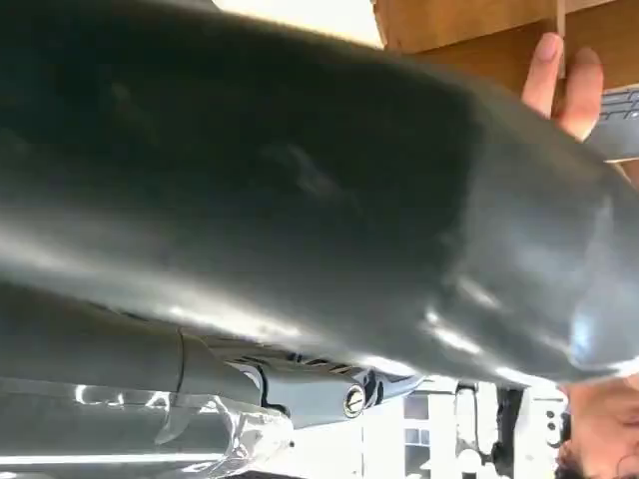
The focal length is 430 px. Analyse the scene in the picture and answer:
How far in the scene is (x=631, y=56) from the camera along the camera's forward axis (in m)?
0.260

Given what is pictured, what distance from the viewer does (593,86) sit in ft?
0.854

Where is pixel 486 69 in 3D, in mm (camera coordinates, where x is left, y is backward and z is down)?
(-113, -294, -115)

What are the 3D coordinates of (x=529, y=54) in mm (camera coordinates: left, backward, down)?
(-139, -286, -122)

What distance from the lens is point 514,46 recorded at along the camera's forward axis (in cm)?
29.3

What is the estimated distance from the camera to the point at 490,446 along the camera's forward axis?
1774 mm

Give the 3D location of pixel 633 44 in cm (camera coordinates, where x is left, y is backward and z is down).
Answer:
(-19.0, -26.2, -11.8)

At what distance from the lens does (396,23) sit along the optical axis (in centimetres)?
30.2

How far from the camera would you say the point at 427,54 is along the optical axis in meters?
0.317

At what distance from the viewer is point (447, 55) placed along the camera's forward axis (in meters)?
0.311

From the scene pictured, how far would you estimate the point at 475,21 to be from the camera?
0.296 meters

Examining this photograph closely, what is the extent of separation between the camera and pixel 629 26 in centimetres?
26.7
